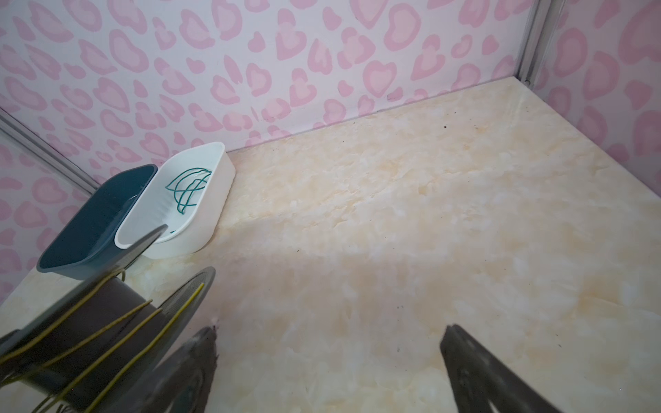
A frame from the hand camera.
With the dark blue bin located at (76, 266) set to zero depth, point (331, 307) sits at -9.2 cm.
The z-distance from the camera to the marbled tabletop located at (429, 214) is 33.4 cm.
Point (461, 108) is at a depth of 45.7 cm.
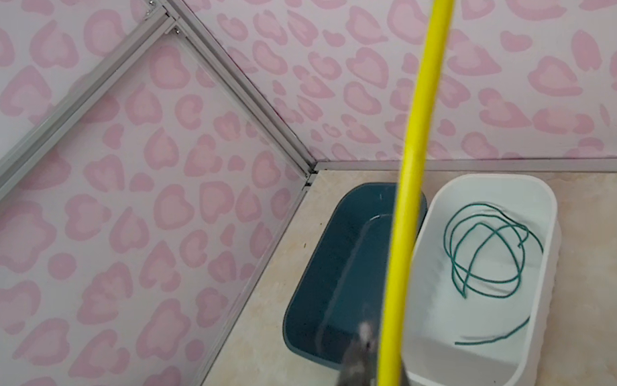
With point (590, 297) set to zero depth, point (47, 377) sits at 25.8 cm.
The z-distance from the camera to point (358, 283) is 68.5 cm.
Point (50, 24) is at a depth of 67.9 cm.
